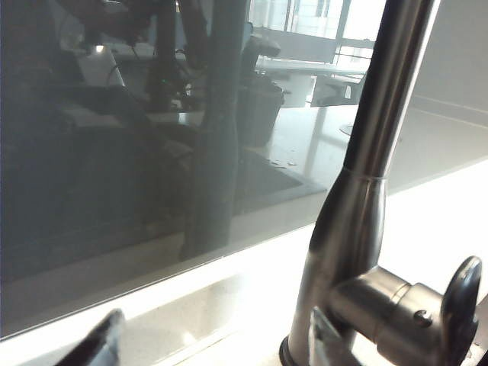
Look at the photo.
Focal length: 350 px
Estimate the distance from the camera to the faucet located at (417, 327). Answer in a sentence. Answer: The distance from the camera to the faucet located at (417, 327) is 16.0 cm.
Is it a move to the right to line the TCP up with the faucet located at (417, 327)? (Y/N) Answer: Y
